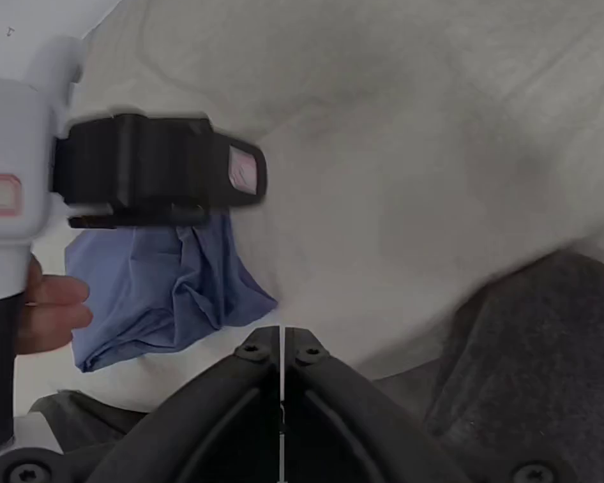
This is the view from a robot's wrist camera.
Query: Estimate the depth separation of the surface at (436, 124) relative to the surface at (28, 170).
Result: 13.3 centimetres.
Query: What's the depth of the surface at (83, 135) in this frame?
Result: 12.0 centimetres.
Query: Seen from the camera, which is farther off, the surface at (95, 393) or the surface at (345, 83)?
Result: The surface at (95, 393).
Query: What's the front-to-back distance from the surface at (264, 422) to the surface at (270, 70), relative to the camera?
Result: 25.4 centimetres.
